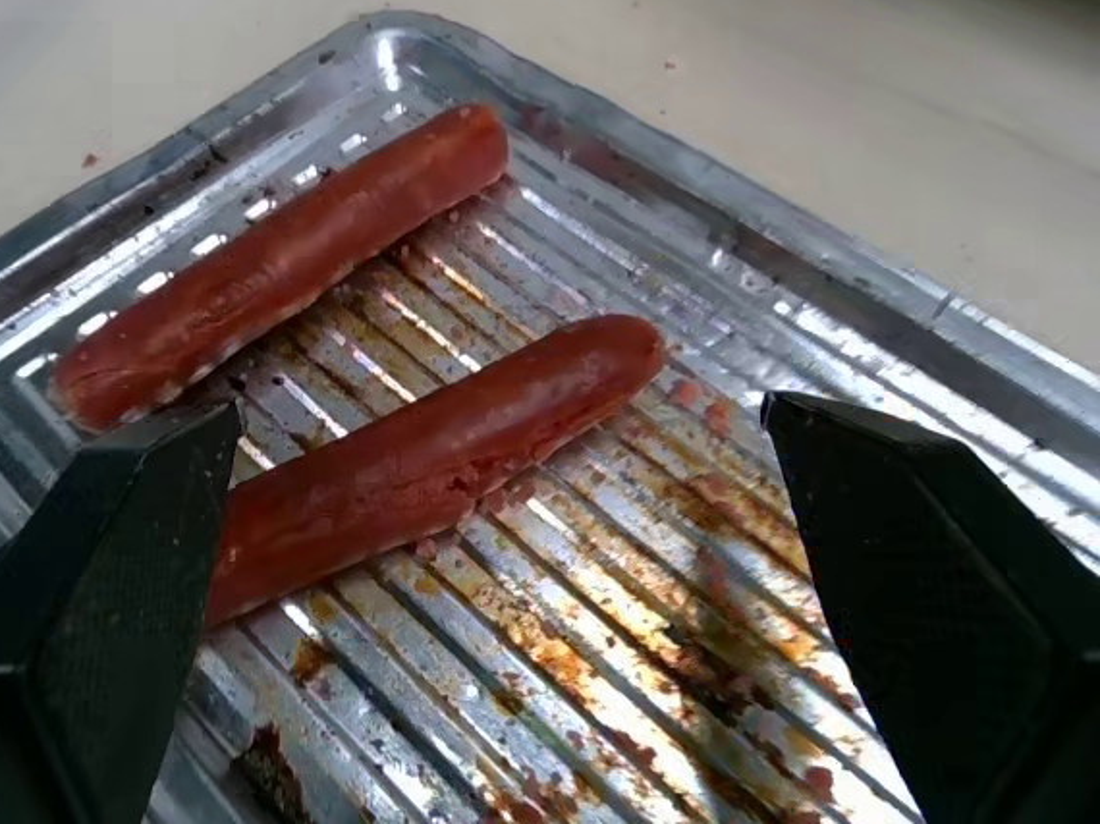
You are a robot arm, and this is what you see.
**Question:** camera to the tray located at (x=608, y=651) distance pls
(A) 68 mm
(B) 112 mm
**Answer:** B

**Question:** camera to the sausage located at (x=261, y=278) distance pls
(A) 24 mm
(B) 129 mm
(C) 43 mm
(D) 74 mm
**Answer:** B

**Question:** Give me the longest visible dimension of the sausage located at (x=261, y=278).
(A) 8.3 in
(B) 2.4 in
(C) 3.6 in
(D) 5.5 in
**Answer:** C

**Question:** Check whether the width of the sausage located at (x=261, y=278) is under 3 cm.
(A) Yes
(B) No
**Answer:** A

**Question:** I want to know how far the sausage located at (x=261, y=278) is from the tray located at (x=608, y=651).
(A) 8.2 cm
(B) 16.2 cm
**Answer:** A

